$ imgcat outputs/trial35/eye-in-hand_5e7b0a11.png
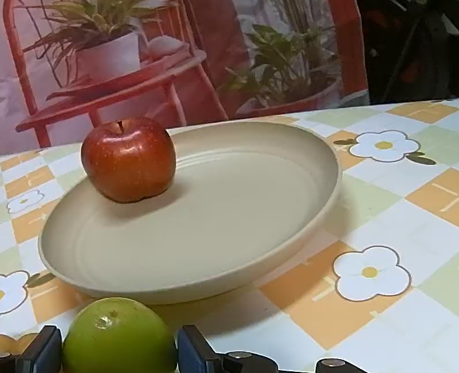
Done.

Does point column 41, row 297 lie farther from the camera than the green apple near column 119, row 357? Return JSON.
{"value": true}
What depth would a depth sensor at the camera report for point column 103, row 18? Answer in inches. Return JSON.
{"value_in": 33.1}
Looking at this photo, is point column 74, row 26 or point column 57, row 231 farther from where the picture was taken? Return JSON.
{"value": "point column 74, row 26"}
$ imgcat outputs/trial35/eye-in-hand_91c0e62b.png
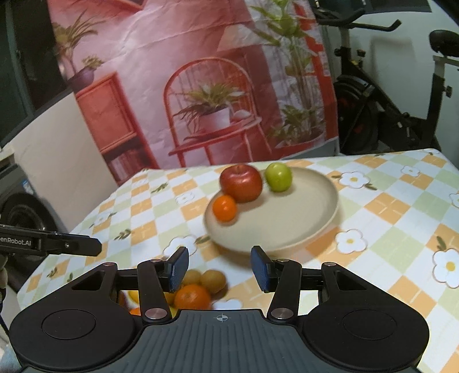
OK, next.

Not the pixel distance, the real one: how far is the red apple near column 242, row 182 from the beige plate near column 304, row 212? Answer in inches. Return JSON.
{"value_in": 3.9}
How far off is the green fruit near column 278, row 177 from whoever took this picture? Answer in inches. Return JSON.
{"value_in": 12.7}
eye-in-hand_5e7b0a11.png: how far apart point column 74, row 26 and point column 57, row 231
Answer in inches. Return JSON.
{"value_in": 27.2}
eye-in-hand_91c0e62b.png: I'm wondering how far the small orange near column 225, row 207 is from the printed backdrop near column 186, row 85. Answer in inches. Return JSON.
{"value_in": 27.8}
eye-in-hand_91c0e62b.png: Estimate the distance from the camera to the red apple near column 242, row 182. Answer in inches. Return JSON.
{"value_in": 12.4}
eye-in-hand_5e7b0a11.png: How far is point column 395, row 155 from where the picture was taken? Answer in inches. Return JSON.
{"value_in": 11.6}
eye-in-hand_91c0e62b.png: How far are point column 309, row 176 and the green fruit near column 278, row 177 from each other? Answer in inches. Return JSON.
{"value_in": 2.1}
